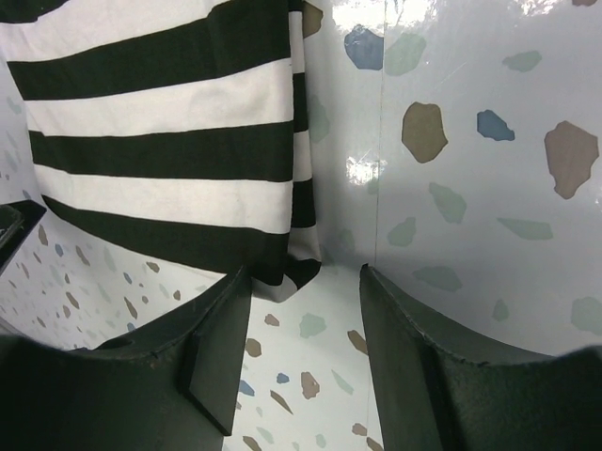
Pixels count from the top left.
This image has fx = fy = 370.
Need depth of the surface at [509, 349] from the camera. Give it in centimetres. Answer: 7.2 centimetres.
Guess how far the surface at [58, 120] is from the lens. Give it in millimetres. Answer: 196 millimetres.
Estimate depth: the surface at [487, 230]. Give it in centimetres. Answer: 11.9 centimetres.
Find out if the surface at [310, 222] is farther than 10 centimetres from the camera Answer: Yes.
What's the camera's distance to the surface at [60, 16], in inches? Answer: 6.6 inches.
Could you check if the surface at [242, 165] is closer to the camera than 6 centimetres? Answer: No.
